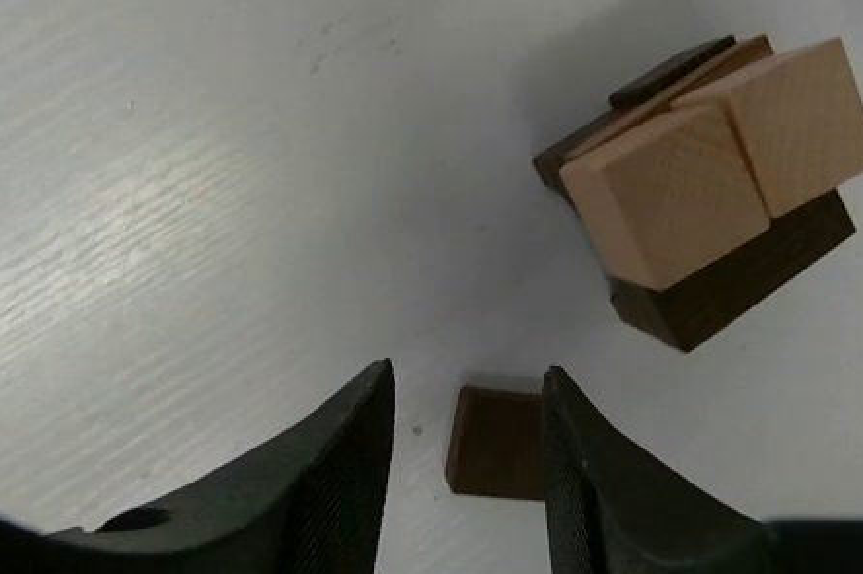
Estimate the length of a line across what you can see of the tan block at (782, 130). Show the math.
True size: about 3.1 cm
Edges: (753, 65), (813, 196)
Size in pixels = sqrt((813 - 753)^2 + (196 - 65)^2) = 144 px
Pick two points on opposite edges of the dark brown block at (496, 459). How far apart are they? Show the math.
True size: about 3.1 cm
Edges: (493, 497), (503, 393)
Size in pixels = sqrt((503 - 493)^2 + (497 - 393)^2) = 104 px
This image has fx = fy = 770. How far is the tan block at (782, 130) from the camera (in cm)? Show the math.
Depth = focal length * true size / size in pixels = 770 * 3.1 / 144 = 16.6 cm
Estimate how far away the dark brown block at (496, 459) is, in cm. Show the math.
Depth = focal length * true size / size in pixels = 770 * 3.1 / 104 = 23.0 cm
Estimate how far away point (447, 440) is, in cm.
23.4
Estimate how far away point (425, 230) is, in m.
0.22
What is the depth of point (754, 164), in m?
0.16
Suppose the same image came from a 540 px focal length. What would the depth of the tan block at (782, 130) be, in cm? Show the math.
Depth = focal length * true size / size in pixels = 540 * 3.1 / 144 = 11.6 cm
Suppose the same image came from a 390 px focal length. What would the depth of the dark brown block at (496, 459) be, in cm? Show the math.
Depth = focal length * true size / size in pixels = 390 * 3.1 / 104 = 11.6 cm
